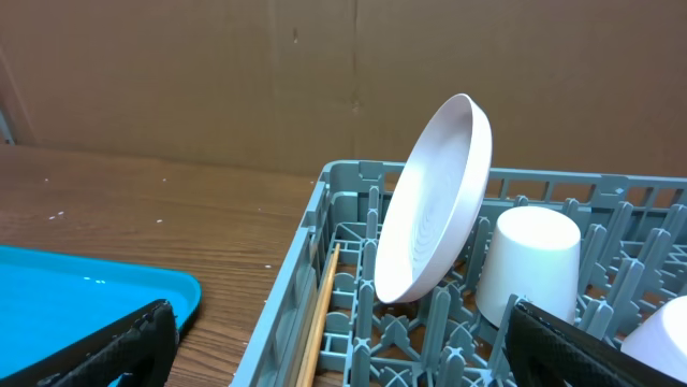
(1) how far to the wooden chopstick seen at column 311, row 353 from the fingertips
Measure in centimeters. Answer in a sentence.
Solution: It measures 18.5 centimeters.
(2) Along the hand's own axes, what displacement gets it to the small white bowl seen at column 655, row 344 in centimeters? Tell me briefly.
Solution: Should be 19.8 centimeters right, 10.7 centimeters down and 8.8 centimeters forward.
